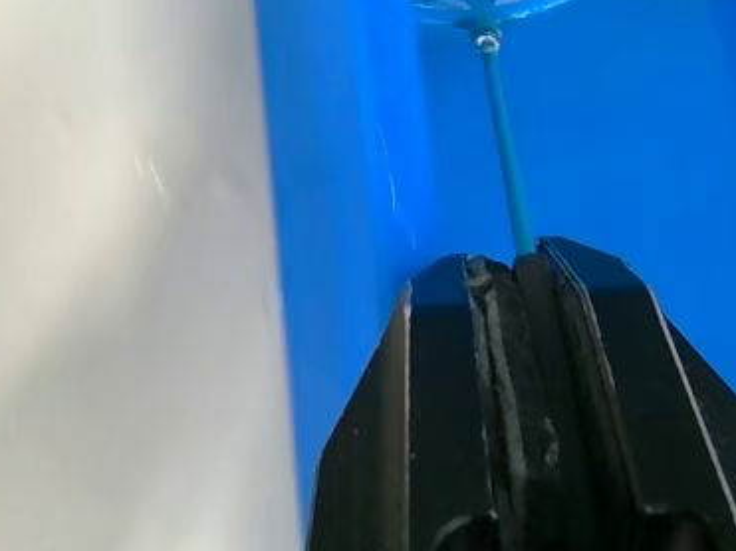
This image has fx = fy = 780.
- Is it the point at 481,385 or the point at 181,302 that's closer to the camera?
a) the point at 481,385
b) the point at 181,302
- a
- How far into the scene is the point at 159,219, counting from the camera?
a) 0.096 metres
b) 0.157 metres
- b
- the depth at the point at 10,167?
a) 0.149 metres
b) 0.305 metres
- a
- Is the camera more than 0.08 metres away from the point at 46,175?
a) Yes
b) No
- a
